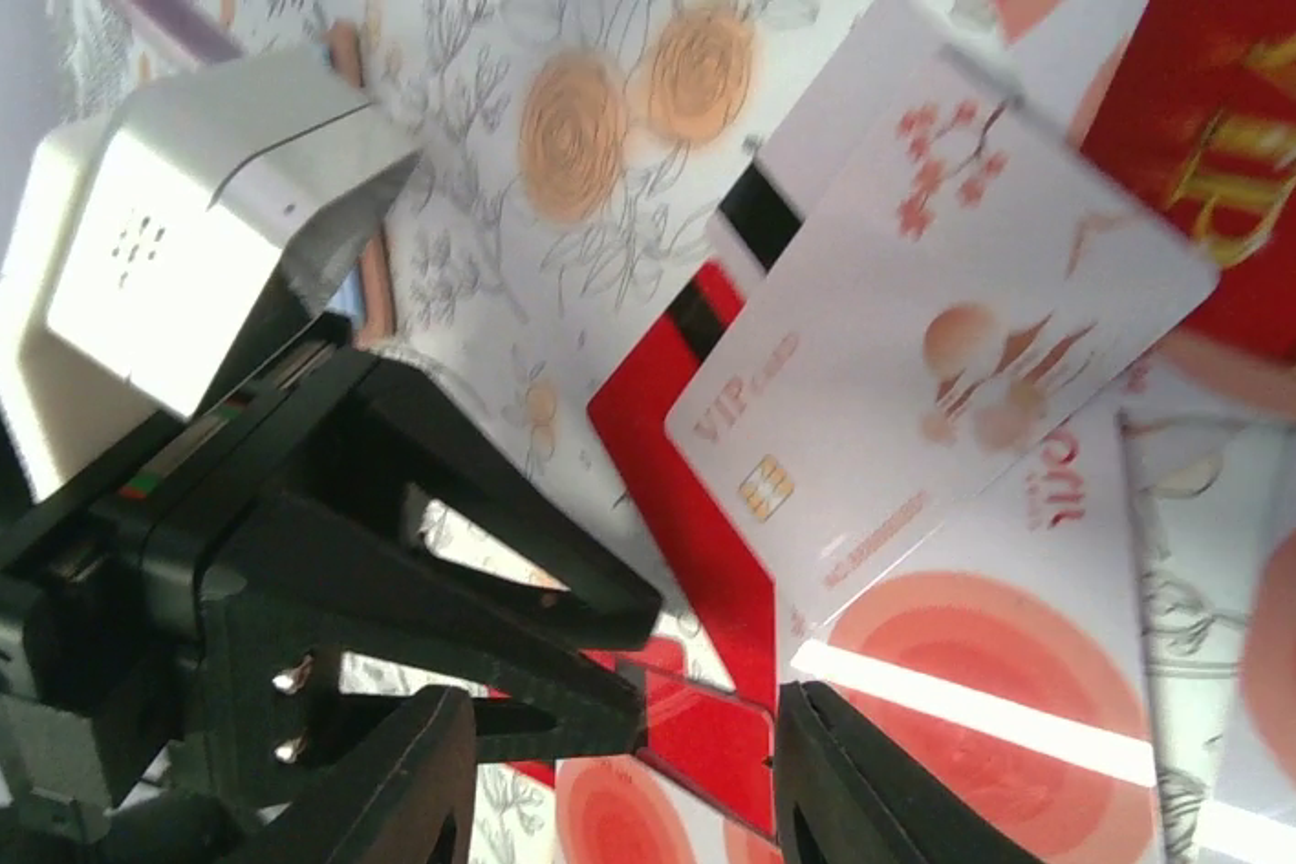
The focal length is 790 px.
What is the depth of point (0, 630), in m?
0.107
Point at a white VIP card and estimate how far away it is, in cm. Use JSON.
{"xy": [978, 279], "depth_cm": 12.2}
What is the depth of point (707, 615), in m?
0.172
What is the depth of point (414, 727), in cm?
7.9
